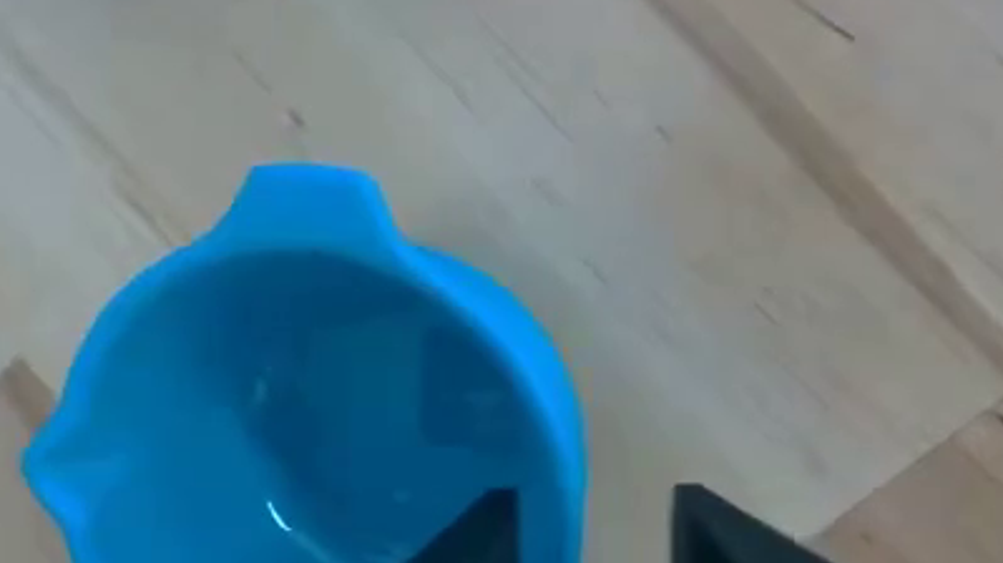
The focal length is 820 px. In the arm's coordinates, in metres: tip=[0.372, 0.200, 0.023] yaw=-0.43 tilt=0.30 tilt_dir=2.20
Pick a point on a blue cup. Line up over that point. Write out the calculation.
Blue cup: pixel (320, 388)
Spot straight below the gripper: (636, 456)
Error right in the image ≈ -0.052 m
Error up in the image ≈ 0.011 m
Image right, in the arm's axes = (cos(yaw), sin(yaw)) = (cos(-0.43), sin(-0.43)) = (0.909, -0.417)
Image up, in the arm's axes = (-sin(yaw), cos(yaw)) = (0.417, 0.909)
Move = error right × image right + error up × image up = -0.052 × (0.909, -0.417) + 0.011 × (0.417, 0.909) = (-0.043, 0.032) m
Target = tip + move = (0.372, 0.200) + (-0.043, 0.032) = (0.329, 0.232) m
Distance to move = √((-0.043)² + 0.032²) = 0.054 m
Lined up before moving (within 0.02 m)? 0.054 ≥ 0.02, so no
